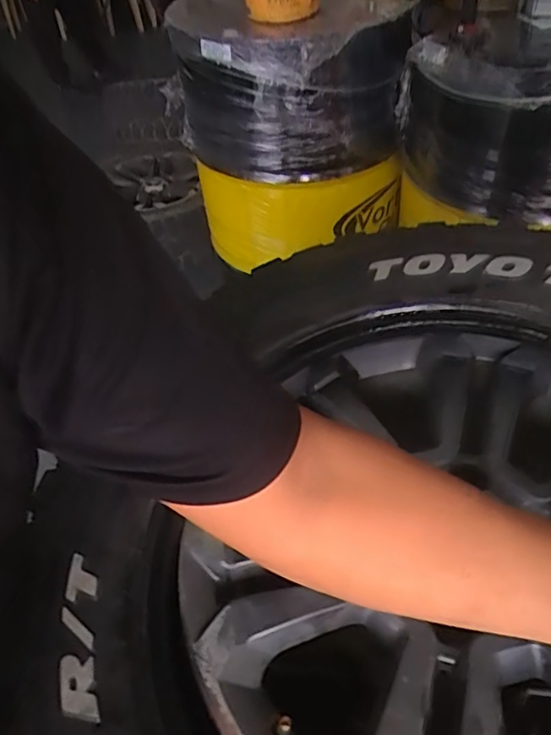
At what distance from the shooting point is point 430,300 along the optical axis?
1.843ft

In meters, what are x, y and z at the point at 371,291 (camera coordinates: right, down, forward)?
(0.103, -0.081, 0.591)

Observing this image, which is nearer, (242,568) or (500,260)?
(242,568)

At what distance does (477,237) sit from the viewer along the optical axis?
1.913ft

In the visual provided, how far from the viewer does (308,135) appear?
122.8 cm

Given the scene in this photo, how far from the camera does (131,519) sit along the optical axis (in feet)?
1.605

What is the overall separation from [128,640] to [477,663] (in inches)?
10.28

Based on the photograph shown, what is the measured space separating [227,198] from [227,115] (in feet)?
0.702

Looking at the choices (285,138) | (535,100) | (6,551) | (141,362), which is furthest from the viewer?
(285,138)

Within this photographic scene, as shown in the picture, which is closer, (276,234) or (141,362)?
(141,362)

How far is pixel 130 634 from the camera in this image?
0.437 m

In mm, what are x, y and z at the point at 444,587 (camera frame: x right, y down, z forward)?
(96, 125, 316)

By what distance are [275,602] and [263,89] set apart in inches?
41.56

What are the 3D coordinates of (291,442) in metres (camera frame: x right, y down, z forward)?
(0.008, 0.037, 0.278)

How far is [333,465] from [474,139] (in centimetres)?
85.1

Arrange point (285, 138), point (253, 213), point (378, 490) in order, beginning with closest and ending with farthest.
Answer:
point (378, 490), point (285, 138), point (253, 213)

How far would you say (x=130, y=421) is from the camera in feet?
0.802

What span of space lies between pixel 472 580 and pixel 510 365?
344 millimetres

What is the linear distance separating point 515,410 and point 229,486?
44.3 centimetres

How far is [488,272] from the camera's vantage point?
55.9 centimetres

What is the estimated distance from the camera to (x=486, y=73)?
87.9 centimetres

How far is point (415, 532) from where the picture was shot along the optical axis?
12.26 inches

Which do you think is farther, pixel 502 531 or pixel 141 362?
pixel 502 531
